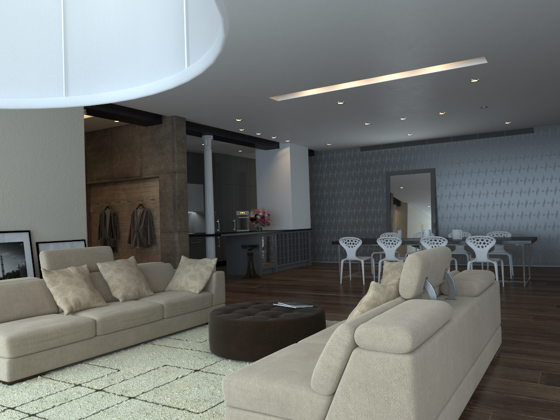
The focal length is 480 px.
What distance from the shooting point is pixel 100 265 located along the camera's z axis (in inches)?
193

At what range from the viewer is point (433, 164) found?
11.6 meters

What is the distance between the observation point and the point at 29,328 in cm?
373

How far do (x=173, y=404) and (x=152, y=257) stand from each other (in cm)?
582

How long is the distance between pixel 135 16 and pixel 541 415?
3.02 meters

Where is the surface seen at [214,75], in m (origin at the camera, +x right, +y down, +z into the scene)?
(-0.83, -1.68, 6.07)

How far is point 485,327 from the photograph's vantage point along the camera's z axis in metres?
3.46

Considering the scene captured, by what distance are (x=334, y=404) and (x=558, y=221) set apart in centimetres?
984

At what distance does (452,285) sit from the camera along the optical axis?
3.25 meters

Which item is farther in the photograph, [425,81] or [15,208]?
[425,81]

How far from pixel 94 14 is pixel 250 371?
6.75 ft

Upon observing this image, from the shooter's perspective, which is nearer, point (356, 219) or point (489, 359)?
point (489, 359)

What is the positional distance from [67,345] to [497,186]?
9.67m

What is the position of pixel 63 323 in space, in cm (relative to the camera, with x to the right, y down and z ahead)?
(-176, 92, 394)

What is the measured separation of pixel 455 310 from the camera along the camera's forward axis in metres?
2.88

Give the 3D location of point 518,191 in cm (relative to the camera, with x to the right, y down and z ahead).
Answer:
(521, -41, 1061)

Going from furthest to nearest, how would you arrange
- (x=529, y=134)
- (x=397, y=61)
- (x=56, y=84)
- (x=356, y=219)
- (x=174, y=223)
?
(x=356, y=219)
(x=529, y=134)
(x=174, y=223)
(x=397, y=61)
(x=56, y=84)

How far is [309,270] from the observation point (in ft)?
36.4

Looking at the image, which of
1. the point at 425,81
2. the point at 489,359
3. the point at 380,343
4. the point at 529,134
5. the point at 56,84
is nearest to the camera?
the point at 56,84

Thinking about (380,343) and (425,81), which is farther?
(425,81)

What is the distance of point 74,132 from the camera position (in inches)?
258

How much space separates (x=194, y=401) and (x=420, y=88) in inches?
218

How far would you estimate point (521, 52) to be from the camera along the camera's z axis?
557cm
